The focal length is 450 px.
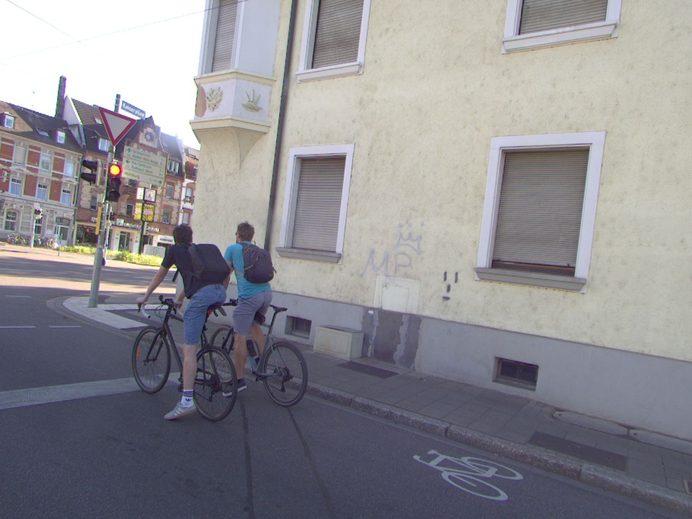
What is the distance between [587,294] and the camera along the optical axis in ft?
19.3

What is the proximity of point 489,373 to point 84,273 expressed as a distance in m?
19.0

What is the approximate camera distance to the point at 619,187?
581cm

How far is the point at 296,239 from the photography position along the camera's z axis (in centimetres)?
901

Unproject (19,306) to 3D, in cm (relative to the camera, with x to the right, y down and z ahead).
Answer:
(-667, 93, 960)

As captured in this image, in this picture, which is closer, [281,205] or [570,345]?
[570,345]

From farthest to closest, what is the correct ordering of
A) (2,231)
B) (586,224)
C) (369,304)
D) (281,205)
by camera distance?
(2,231), (281,205), (369,304), (586,224)

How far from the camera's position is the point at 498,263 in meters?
6.76

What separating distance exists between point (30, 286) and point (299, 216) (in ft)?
29.8

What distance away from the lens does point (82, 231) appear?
5780cm

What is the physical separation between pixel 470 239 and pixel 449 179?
100 centimetres

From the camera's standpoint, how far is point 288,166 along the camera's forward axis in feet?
29.8

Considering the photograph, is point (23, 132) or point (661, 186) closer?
point (661, 186)

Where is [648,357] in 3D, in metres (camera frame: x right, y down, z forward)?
(3.74, 1.17, 5.39)

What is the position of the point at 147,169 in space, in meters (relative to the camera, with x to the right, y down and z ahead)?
(-4.70, -2.06, 11.15)

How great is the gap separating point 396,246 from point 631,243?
134 inches

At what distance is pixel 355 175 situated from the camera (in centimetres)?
816

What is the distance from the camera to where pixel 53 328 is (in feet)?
25.8

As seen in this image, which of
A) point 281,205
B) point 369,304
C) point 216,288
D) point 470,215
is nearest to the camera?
point 216,288

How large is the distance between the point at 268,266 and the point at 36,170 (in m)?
59.0

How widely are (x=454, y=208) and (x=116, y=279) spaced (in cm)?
1661

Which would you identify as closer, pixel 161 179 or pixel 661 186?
pixel 661 186

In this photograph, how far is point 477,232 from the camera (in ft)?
22.4
